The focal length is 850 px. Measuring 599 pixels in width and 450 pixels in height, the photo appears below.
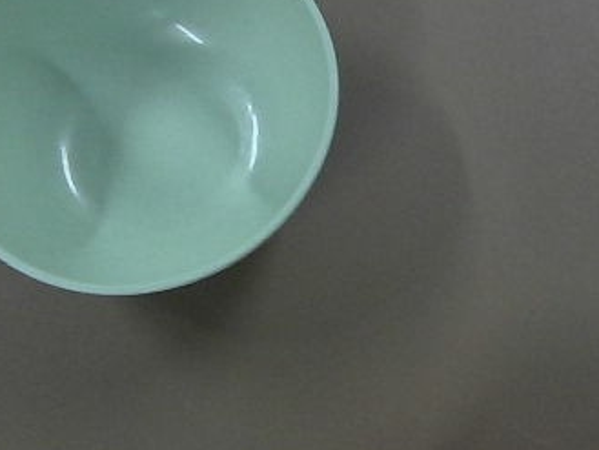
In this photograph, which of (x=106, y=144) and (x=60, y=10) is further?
(x=106, y=144)

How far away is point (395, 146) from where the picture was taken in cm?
33.1

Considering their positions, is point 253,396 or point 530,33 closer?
point 253,396

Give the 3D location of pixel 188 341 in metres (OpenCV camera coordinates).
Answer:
(-0.041, 0.043, 0.320)

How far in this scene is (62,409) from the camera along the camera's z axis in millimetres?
317

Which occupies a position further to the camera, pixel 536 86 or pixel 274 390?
pixel 536 86

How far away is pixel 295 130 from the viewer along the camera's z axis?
30.1cm

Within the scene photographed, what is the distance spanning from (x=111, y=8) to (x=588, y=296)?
0.209 metres

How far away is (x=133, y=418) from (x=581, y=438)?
161 mm

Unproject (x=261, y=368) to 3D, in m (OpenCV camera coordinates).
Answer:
(-0.014, 0.053, 0.315)

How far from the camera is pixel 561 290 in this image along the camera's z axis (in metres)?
0.313

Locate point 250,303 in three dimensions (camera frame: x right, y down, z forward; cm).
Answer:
(-1.8, 2.9, 32.1)

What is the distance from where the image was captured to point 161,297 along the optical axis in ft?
1.065

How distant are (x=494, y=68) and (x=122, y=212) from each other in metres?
0.157

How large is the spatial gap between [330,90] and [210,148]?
0.071 m

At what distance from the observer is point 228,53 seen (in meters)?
0.329

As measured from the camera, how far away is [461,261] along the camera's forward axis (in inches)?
12.54

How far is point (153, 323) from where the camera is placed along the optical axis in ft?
1.058

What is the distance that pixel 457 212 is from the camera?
0.323m

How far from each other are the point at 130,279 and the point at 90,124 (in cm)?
8.3

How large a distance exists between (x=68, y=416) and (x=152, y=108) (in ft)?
0.392
